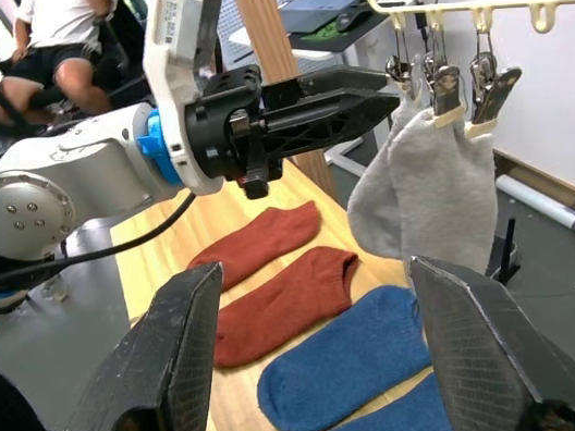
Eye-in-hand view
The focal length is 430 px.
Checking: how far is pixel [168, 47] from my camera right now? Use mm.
226 millimeters
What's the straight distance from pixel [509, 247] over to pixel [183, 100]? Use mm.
972 millimeters
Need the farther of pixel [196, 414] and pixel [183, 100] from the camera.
pixel [183, 100]
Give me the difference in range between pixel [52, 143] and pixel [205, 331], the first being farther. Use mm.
175 millimeters
